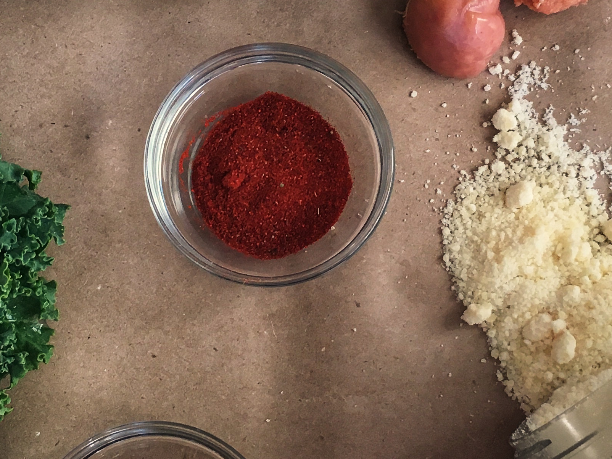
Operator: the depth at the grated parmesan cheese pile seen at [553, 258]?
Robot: Around 399 mm.
